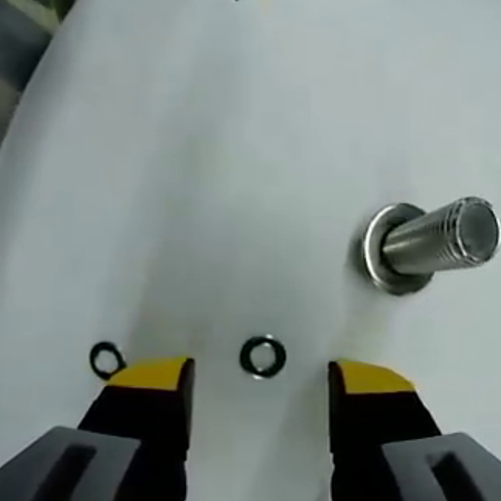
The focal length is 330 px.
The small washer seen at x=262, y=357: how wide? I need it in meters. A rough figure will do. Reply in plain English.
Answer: The physical width of the small washer seen at x=262, y=357 comes out to 0.02 m.
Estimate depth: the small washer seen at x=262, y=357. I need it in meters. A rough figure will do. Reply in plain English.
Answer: From the viewpoint of this photo, the small washer seen at x=262, y=357 is 0.13 m away.
